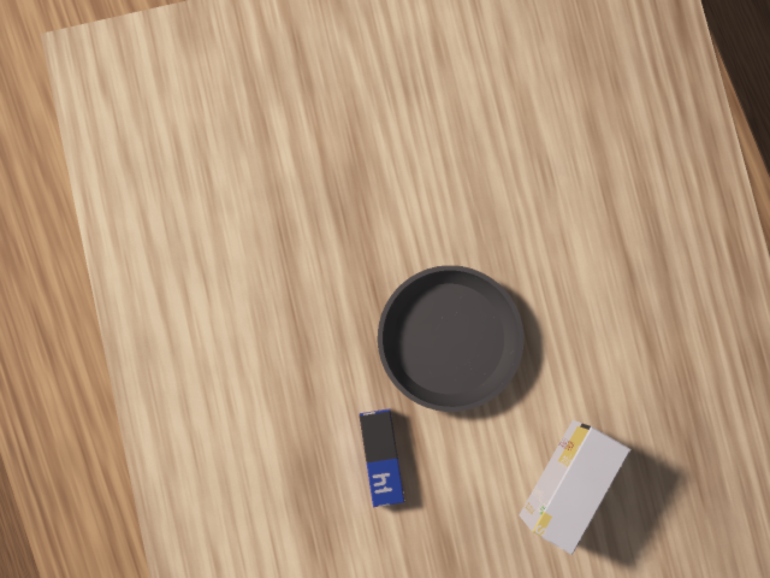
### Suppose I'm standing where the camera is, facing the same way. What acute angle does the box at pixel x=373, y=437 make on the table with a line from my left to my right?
81°

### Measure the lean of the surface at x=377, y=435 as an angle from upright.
90°

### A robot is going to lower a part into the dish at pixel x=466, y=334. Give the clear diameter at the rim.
3 inches

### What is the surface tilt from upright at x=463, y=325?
90°

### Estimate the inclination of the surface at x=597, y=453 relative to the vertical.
90°

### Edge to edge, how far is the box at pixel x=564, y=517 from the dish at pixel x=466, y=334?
2 inches

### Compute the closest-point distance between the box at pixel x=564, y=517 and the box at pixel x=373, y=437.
3 inches

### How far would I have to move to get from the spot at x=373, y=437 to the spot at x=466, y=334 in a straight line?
3 inches

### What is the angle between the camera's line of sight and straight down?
5°

